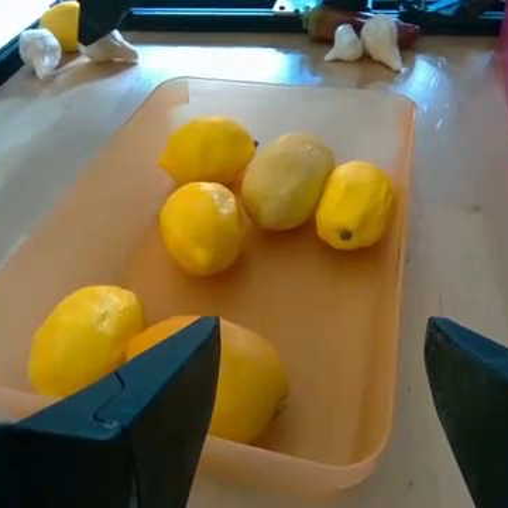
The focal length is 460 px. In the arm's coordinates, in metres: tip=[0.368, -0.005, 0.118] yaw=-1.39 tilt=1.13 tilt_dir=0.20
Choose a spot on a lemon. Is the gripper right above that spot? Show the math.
Lemon: pixel (92, 322)
Going straight down, the gripper lands at: (319, 503)
Gap right in the picture: about -0.100 m
Gap up in the picture: about 0.062 m
Picture right, in the arm's axes = (cos(yaw), sin(yaw)) = (cos(-1.39), sin(-1.39)) = (0.180, -0.984)
Picture up, in the arm's axes = (-sin(yaw), cos(yaw)) = (0.984, 0.180)
Move = gap right * picture right + gap up * picture up = -0.100 * (0.180, -0.984) + 0.062 * (0.984, 0.180) = (0.043, 0.110) m
Goal = tip + move = (0.368, -0.005) + (0.043, 0.110) = (0.411, 0.105) m
Distance to move = sqrt(0.043^2 + 0.110^2) = 0.118 m
Lined up (within 0.02 m)? 0.118 >= 0.02, so no
